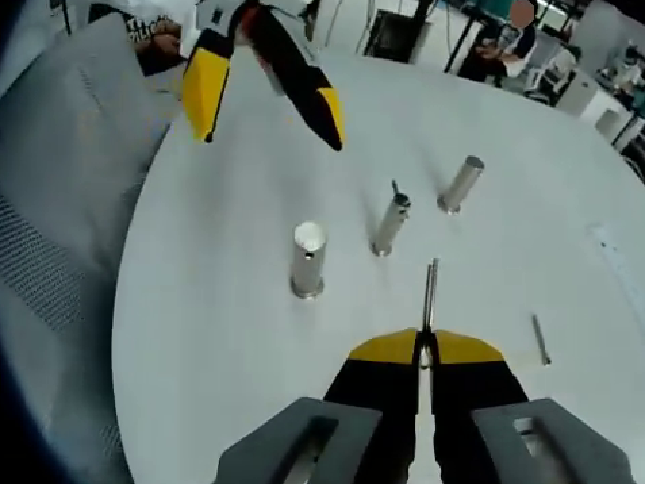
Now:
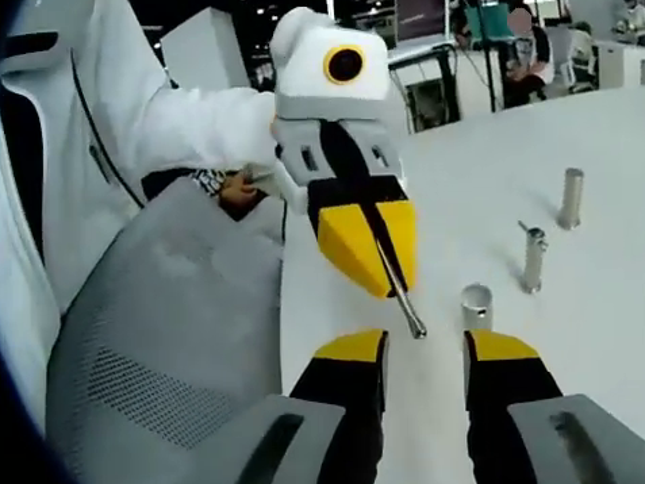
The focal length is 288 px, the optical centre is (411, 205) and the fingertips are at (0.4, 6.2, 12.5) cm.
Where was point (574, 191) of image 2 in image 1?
[466, 179]
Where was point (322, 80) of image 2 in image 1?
out of view
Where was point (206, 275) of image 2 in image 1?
[100, 117]
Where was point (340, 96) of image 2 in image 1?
out of view
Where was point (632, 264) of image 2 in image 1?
[487, 276]
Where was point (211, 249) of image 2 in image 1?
[113, 93]
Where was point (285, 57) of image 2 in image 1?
out of view
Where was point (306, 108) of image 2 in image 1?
out of view
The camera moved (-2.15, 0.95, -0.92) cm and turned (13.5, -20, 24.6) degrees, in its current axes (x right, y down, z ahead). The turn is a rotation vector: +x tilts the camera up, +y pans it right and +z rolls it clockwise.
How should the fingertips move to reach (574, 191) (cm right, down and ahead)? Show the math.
In image 1: (466, 179)
Lens distortion: too large to triangulate
Estimated depth ~ 25.3 cm
Right of the camera ~ 16.2 cm
Down from the camera ~ -1.4 cm
Offset = (right, down, depth) - fingertips = (16.2, -1.4, 25.3) - (0.4, 6.2, 12.5) = (15.8, -7.6, 12.8) cm
Between the fingers? no
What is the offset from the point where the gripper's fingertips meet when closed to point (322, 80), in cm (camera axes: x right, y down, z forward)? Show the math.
In image 1: out of view, so can't triangulate
Estimated depth ~ 16.2 cm
Right of the camera ~ -5.5 cm
Down from the camera ~ -7.8 cm
Offset = (right, down, depth) - fingertips = (-5.5, -7.8, 16.2) - (0.4, 6.2, 12.5) = (-5.9, -14.0, 3.7) cm
Between the fingers? no
